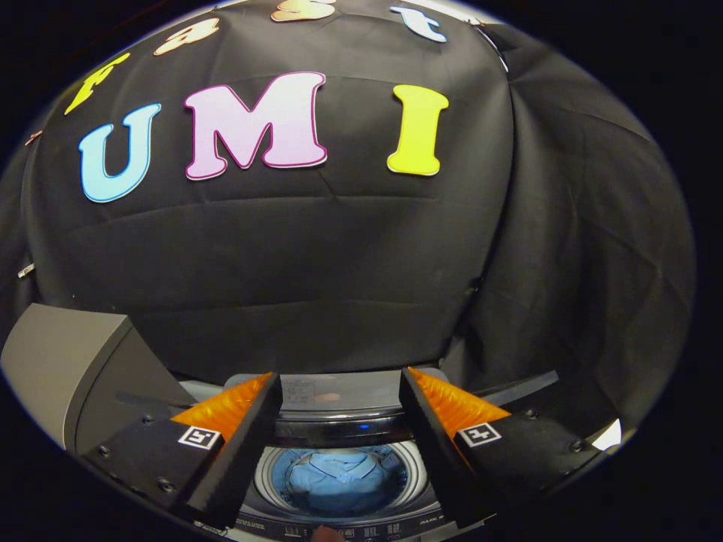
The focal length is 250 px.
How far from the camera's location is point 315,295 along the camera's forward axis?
703mm

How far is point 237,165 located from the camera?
490 mm

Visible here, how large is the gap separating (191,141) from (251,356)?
2.642 feet

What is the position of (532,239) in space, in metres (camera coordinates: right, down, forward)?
(0.507, -0.111, 0.599)

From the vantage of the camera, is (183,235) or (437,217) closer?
(183,235)

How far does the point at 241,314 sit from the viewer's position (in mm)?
675

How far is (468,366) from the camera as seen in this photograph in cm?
87.4

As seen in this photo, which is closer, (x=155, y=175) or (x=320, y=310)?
(x=155, y=175)

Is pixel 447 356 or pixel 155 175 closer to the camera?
pixel 155 175

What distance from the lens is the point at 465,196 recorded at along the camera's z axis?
0.645 metres

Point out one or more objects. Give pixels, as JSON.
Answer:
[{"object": "washing machine", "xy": [337, 519]}, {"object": "dark control strip", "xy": [382, 531]}, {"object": "lid", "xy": [329, 395]}]

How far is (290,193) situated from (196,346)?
67.8cm

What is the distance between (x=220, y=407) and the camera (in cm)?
8.7

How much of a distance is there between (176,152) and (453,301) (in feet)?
3.311

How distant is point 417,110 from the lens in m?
0.501

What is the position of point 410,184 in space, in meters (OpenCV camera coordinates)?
(0.130, -0.261, 0.603)

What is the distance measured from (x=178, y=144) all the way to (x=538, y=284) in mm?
1077

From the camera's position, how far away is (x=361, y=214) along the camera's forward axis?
61.9cm
